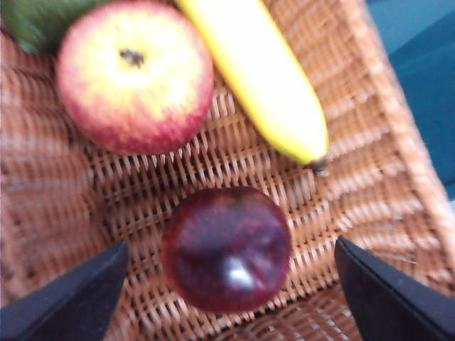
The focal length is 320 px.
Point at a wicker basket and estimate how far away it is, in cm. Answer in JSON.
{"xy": [399, 177], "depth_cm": 16.2}
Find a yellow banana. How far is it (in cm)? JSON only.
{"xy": [256, 79], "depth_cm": 16.9}
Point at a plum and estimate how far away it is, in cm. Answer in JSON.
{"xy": [227, 249], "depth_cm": 13.1}
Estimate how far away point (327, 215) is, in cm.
20.4
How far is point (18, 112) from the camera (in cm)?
15.2
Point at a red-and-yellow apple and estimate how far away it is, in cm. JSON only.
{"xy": [136, 74], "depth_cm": 13.1}
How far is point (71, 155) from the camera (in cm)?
17.7
